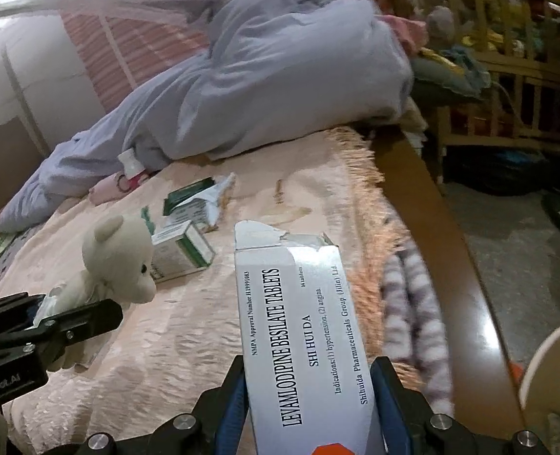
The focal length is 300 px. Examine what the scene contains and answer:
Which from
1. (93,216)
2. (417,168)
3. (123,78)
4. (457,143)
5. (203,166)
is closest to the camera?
(417,168)

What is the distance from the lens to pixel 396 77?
353mm

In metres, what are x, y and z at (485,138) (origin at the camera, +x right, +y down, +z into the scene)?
(0.687, -0.348, 0.835)

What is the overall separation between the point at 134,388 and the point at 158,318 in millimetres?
81

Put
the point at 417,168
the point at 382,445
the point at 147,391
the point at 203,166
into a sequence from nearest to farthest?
the point at 382,445 < the point at 147,391 < the point at 417,168 < the point at 203,166

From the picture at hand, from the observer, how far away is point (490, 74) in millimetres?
694

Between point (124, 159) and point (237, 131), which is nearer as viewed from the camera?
point (237, 131)

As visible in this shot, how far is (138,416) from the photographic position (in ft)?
0.599

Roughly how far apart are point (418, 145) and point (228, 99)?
32.67 inches

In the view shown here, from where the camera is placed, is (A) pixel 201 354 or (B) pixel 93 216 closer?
(A) pixel 201 354

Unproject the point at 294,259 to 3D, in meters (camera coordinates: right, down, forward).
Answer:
(0.006, 0.013, 0.119)

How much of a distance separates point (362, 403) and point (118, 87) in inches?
75.02

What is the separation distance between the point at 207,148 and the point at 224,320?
0.354 m

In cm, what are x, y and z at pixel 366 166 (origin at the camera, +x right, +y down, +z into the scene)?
(10.2, -7.7, 35.0)

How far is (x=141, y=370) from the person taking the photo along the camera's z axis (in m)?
0.220

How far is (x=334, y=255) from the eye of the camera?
12.4 cm

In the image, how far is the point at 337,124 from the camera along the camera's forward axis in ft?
1.367

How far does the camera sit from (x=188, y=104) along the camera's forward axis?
0.471 meters

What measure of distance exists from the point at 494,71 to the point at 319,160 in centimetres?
80.2

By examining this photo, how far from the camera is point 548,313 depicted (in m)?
0.526

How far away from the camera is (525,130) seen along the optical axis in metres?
0.759

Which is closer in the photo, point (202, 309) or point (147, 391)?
point (147, 391)

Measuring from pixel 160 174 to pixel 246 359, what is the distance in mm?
568
